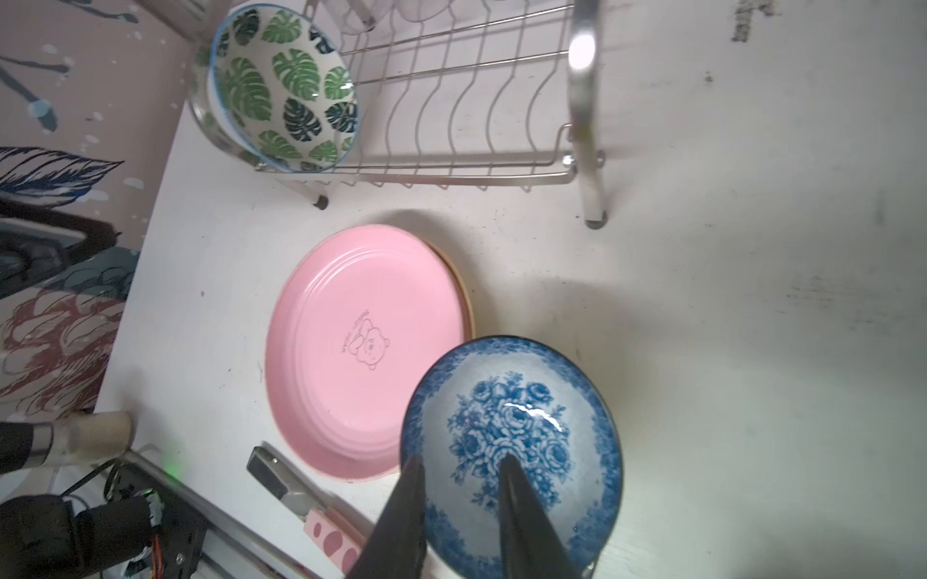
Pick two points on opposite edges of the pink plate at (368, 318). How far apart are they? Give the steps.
Physical size: about 20.0 cm
Edges: (299, 455), (414, 236)
Apparent size = sqrt((414 - 299)^2 + (455 - 236)^2) = 247 px
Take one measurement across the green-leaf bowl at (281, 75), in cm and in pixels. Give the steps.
Physical size: about 11.7 cm
Edges: (236, 130), (333, 45)
Apparent size = sqrt((333 - 236)^2 + (130 - 45)^2) = 129 px
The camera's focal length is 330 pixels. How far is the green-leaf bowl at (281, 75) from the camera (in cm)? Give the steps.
Distance = focal length * physical size / apparent size = 330 * 11.7 / 129 = 29.9 cm
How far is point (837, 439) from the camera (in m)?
0.181
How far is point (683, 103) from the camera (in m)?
0.247
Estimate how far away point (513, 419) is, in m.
0.208
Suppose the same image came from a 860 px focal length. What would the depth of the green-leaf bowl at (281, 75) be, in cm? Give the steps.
Distance = focal length * physical size / apparent size = 860 * 11.7 / 129 = 78.0 cm
